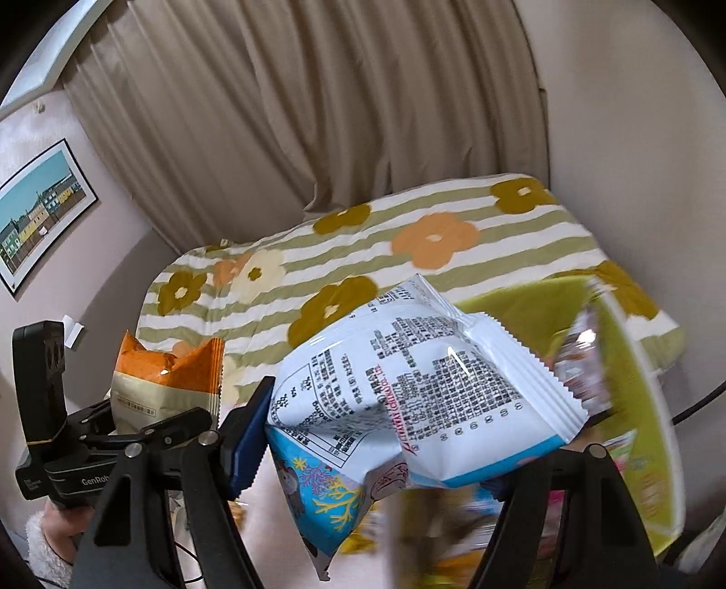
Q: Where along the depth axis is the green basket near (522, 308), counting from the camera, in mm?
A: about 269 millimetres
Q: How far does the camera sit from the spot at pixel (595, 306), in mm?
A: about 221 millimetres
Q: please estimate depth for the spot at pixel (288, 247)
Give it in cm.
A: about 109.6 centimetres
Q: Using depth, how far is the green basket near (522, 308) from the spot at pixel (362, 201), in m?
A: about 1.158 metres
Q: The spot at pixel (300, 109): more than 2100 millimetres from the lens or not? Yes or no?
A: no
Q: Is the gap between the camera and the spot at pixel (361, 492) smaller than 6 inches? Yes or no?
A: yes
